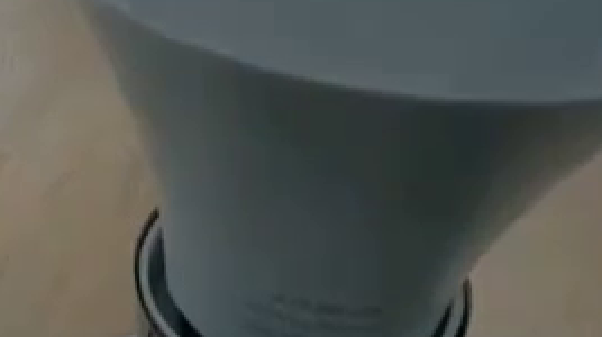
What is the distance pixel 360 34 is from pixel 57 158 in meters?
0.192

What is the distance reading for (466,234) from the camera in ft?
0.211

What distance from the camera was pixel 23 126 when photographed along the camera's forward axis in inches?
9.23

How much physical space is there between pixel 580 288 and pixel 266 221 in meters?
0.179

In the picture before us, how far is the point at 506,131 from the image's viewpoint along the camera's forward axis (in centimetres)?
5.2

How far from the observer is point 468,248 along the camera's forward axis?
6.7 cm

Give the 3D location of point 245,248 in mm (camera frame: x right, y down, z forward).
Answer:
(-5, 7, 65)

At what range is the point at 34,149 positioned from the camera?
0.225m

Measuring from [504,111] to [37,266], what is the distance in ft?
0.518

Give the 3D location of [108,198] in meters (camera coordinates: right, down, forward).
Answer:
(-0.057, 0.009, 0.210)

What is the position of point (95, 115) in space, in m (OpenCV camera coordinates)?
(-0.070, -0.018, 0.247)

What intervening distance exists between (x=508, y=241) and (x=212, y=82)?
19.3 cm

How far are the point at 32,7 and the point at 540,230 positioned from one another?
22.0cm

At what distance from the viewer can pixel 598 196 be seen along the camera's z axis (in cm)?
26.1

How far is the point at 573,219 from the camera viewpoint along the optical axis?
24.7cm

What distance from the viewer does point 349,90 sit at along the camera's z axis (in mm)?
49

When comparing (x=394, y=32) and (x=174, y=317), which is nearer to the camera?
(x=394, y=32)

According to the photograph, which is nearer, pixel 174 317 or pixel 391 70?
pixel 391 70

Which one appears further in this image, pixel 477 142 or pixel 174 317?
pixel 174 317

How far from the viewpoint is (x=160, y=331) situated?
0.079 metres
